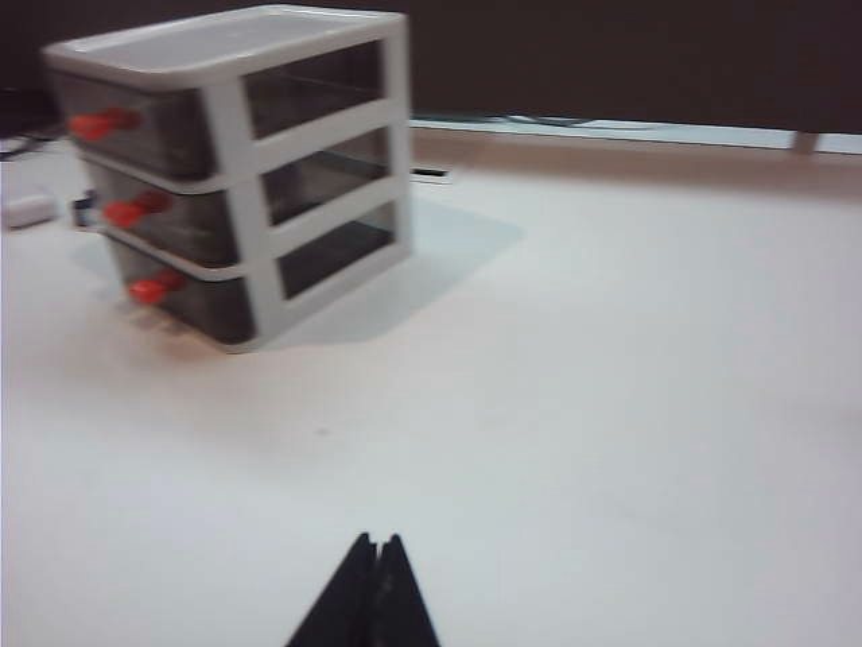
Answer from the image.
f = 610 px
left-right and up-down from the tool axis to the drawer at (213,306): 124 millimeters left, 94 millimeters down
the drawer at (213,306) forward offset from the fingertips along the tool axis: 237 millimeters
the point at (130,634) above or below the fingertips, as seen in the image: below
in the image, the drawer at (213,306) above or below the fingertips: above
